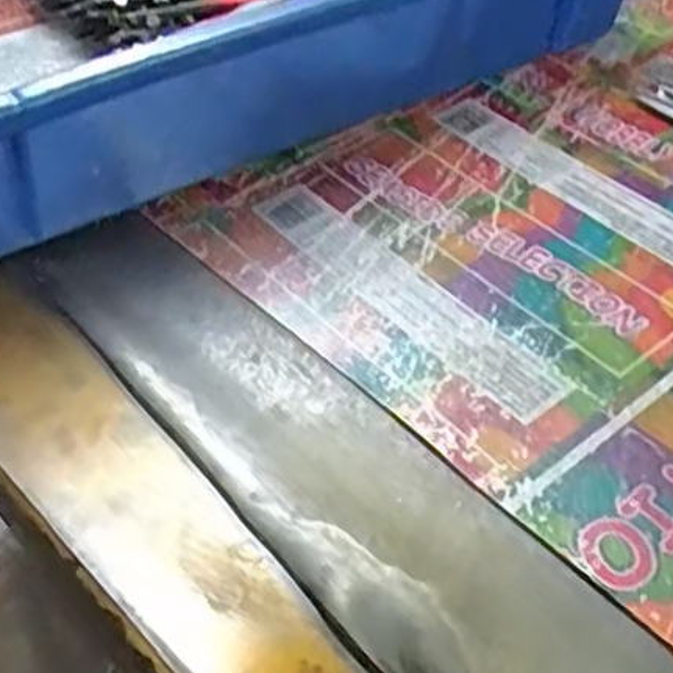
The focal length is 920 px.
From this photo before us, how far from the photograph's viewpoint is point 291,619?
10.65 inches

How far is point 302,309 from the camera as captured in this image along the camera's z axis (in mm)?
360

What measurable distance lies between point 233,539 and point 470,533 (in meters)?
0.07

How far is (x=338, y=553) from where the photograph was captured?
281mm

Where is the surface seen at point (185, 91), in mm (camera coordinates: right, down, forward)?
(-59, -96, 357)

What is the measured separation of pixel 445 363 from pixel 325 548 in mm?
96

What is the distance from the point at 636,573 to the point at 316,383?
12.1cm

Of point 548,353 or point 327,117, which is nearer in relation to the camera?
point 548,353

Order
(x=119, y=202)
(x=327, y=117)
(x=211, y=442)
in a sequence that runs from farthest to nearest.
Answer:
(x=327, y=117) → (x=119, y=202) → (x=211, y=442)

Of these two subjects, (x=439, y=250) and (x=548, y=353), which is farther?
(x=439, y=250)

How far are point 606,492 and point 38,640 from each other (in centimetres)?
28.0

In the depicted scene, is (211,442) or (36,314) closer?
(211,442)

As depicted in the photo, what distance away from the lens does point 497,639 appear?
0.27m

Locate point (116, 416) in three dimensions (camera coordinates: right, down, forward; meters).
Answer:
(-0.077, 0.028, 0.318)

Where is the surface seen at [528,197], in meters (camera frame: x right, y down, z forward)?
(0.085, -0.062, 0.422)

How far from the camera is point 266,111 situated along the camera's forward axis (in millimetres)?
406

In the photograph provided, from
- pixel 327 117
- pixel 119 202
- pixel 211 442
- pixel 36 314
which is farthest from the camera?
pixel 327 117

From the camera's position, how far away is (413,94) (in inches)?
18.06

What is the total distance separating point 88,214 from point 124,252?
0.02 metres

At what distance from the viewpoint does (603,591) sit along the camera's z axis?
0.946 ft

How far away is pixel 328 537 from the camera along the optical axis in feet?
0.93

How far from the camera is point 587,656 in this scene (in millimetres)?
273
